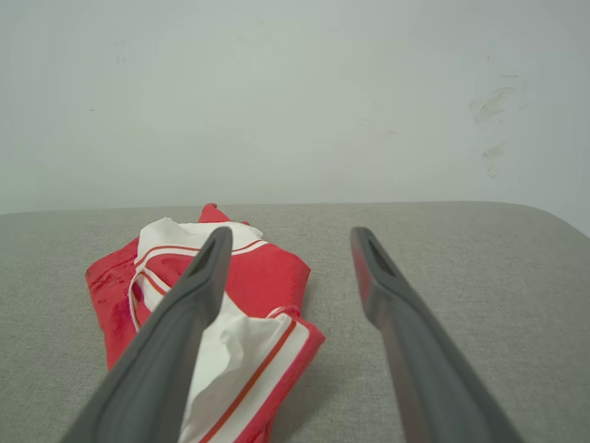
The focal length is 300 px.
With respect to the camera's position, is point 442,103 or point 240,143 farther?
point 240,143

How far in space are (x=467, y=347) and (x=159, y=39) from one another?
70.1 cm

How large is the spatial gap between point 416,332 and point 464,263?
0.979 ft

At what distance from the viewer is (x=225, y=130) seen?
64.6 centimetres

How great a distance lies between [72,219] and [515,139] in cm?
84.9

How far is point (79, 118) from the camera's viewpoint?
667 millimetres

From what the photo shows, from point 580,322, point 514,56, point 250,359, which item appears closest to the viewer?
point 250,359

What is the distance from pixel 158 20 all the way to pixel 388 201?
23.68 inches

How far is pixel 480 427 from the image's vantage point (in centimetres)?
5.3

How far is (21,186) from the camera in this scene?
2.527 feet

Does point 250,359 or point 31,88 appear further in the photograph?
point 31,88

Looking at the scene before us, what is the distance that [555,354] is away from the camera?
0.742 feet

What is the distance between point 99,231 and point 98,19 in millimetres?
449

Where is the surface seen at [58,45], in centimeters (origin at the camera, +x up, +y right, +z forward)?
(37.3, -50.0, 59.9)

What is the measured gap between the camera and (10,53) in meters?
0.614

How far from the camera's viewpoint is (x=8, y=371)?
23.5 cm

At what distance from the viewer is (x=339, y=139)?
2.080 feet

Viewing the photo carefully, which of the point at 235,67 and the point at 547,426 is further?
the point at 235,67

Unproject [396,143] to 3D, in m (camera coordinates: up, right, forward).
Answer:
(0.163, 0.212, 0.626)

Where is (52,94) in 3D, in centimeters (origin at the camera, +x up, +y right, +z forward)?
(28.8, -54.9, 64.8)

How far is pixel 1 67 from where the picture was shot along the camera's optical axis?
2.063 feet

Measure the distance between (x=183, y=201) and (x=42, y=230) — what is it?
12.01 inches

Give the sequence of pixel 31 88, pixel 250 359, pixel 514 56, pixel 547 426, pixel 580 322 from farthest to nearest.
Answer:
1. pixel 31 88
2. pixel 514 56
3. pixel 580 322
4. pixel 547 426
5. pixel 250 359
